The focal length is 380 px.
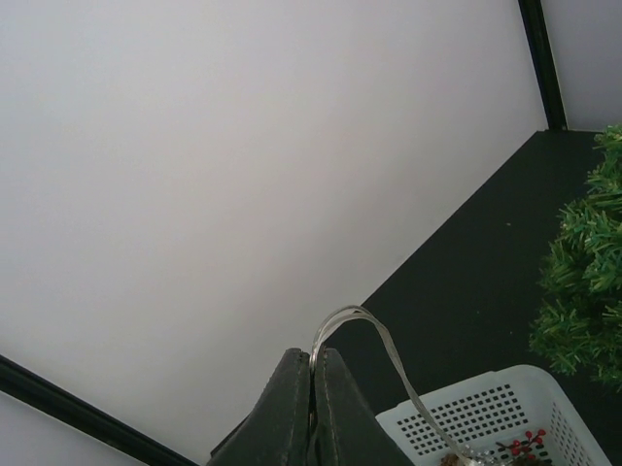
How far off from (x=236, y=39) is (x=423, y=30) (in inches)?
14.91

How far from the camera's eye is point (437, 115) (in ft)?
2.70

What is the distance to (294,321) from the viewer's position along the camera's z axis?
814mm

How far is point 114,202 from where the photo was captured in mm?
594

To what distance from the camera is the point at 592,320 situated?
1.138 ft

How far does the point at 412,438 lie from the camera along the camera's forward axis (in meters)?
0.55

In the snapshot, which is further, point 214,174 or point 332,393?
point 214,174

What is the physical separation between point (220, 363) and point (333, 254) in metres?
0.32

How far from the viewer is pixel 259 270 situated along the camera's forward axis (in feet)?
2.43

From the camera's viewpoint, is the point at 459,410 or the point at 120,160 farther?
the point at 120,160

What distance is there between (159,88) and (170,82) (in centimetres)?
1.9

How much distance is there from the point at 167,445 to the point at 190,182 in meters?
0.54

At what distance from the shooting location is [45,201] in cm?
55.3

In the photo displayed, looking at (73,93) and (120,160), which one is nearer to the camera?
(73,93)

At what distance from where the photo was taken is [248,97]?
63.6 centimetres

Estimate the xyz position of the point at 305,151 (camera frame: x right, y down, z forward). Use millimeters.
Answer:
(-13, -156, 711)

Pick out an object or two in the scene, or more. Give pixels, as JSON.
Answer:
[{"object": "thin light string", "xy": [389, 345]}]

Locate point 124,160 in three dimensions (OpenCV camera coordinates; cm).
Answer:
(-28.8, -11.6, 58.3)
